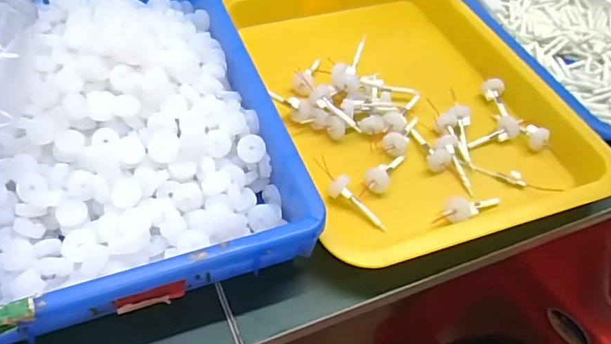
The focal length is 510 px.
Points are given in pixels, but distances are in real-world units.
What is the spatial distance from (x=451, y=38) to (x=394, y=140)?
0.562ft

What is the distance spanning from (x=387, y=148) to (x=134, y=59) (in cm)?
22.4

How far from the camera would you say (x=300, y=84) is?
0.475 m

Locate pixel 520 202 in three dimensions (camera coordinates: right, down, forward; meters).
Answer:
(0.171, 0.024, 0.426)

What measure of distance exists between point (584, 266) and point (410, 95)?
1.182 feet

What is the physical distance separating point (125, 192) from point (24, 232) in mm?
73

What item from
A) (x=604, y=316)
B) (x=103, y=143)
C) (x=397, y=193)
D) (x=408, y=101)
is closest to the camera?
(x=103, y=143)

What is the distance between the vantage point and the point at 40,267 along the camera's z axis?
1.023ft

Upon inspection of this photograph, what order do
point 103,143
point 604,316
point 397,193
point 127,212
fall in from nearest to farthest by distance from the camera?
point 127,212 → point 103,143 → point 397,193 → point 604,316

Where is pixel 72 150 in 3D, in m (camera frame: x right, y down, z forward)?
(-0.176, -0.017, 0.369)

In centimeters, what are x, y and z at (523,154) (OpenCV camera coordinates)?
(19.1, -1.6, 46.9)

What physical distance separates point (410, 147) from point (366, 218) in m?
0.084

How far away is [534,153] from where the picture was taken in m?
0.467

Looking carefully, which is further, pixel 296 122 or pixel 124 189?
pixel 296 122

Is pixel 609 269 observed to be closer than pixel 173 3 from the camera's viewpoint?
No

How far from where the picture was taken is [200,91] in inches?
15.75

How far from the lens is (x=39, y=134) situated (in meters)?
0.365

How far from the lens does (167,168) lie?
36.5 cm

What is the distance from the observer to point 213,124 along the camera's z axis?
1.249 ft

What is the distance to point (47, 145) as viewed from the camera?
0.365 meters

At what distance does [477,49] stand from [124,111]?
35.0 cm

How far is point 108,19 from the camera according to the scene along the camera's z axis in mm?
413

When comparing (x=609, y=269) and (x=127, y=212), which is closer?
(x=127, y=212)
